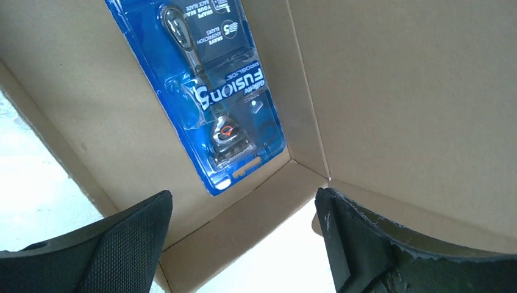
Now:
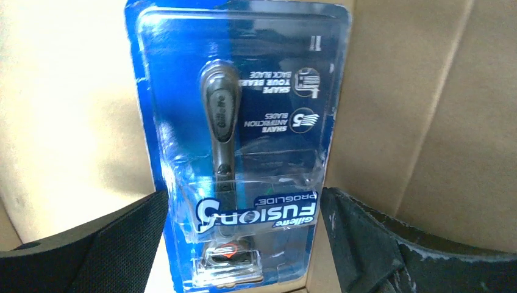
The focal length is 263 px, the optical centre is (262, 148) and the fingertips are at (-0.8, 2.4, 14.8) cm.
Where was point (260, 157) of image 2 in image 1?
[215, 60]
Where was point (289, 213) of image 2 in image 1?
[249, 81]
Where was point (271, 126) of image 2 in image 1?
[213, 38]
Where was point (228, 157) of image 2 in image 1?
[198, 60]
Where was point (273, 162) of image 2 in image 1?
[224, 59]
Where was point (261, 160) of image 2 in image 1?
[217, 61]
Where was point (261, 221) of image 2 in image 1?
[235, 92]
